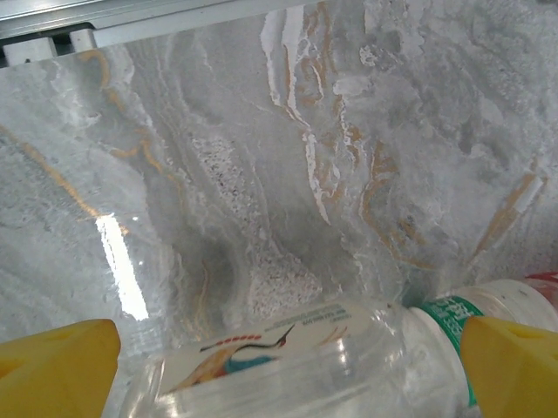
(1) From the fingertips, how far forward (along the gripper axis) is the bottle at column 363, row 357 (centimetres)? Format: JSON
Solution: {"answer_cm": 4.8}
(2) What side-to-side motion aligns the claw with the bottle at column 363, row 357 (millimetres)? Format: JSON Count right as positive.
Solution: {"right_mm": 36}
